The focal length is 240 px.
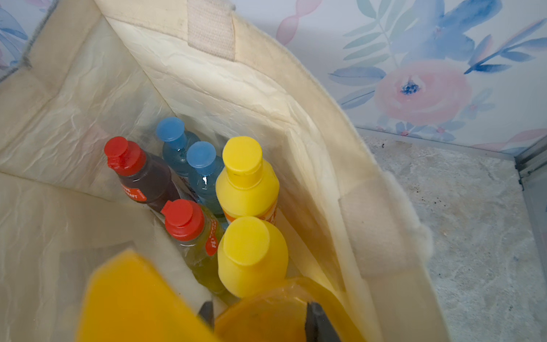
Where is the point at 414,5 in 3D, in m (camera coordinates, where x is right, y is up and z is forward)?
(0.184, 0.201, 0.328)

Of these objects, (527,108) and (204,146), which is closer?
(204,146)

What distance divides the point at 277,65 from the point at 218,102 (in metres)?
0.093

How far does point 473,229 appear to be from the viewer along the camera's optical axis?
39.4 centimetres

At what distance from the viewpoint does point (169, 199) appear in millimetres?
271

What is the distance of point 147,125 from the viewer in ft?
0.911

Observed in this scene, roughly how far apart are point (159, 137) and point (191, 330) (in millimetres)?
246

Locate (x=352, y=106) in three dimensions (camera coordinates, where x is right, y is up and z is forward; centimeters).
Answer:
(15.0, 11.4, 47.4)

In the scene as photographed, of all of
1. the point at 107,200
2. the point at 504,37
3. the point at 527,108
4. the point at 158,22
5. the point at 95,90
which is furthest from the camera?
the point at 527,108

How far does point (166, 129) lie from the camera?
0.280 m

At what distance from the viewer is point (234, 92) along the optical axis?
7.82 inches

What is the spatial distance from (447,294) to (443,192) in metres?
0.155

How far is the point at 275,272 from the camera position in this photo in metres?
0.162

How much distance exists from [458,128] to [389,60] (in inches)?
7.72

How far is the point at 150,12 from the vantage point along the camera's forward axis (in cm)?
17.3

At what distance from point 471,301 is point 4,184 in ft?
1.734

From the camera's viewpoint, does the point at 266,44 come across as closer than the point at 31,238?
Yes

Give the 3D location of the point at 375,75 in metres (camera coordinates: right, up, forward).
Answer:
(0.169, 0.148, 0.416)

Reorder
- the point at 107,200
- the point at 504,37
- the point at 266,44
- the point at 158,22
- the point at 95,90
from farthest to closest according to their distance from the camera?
the point at 504,37, the point at 107,200, the point at 95,90, the point at 158,22, the point at 266,44

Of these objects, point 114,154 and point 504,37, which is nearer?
point 114,154

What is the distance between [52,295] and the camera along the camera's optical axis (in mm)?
201

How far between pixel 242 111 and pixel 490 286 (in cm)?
42.0

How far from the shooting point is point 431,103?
1.420ft
